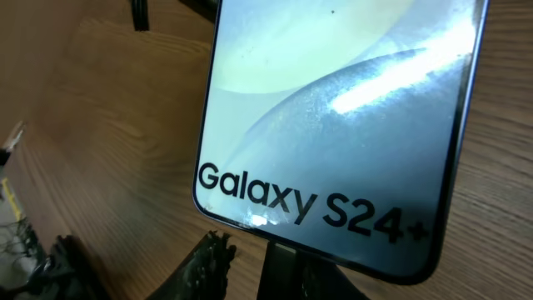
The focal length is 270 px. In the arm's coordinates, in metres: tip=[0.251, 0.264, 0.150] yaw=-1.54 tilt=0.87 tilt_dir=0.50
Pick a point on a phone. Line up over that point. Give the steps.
Phone: pixel (341, 74)
Spot straight below the gripper: (353, 243)
Error right in the image: about 0.036 m (as if seen from straight overhead; perspective puts the point's pixel left of the landing spot)
Error up in the image: about 0.045 m
Image right, in the arm's axes = (cos(yaw), sin(yaw)) = (cos(-1.54), sin(-1.54)) = (0.031, -1.000)
Image up, in the arm's axes = (-sin(yaw), cos(yaw)) = (1.000, 0.031)
Move = error right * image right + error up * image up = 0.036 * (0.031, -1.000) + 0.045 * (1.000, 0.031) = (0.046, -0.035) m
Goal = tip + move = (0.251, 0.264) + (0.046, -0.035) = (0.297, 0.229) m
Distance to move = sqrt(0.046^2 + (-0.035)^2) = 0.058 m
Lined up to begin with (within 0.02 m)? 0.058 >= 0.02, so no
